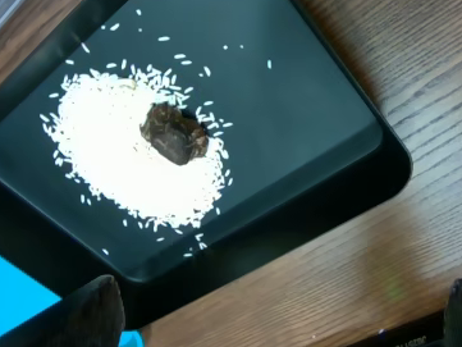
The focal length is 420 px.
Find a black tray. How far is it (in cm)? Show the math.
Position in the image: (318, 164)
Edges: (58, 27), (237, 277)
Size in pixels = √((237 - 58)² + (277 - 27)²) = 307 px
Physical size ≈ 20.1 cm
Distance from the camera = focal length · physical size / size in pixels = 420 · 20.1 / 307 = 27.5 cm
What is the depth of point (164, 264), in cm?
34.4
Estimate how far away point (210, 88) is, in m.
0.259
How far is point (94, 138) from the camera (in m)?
0.282
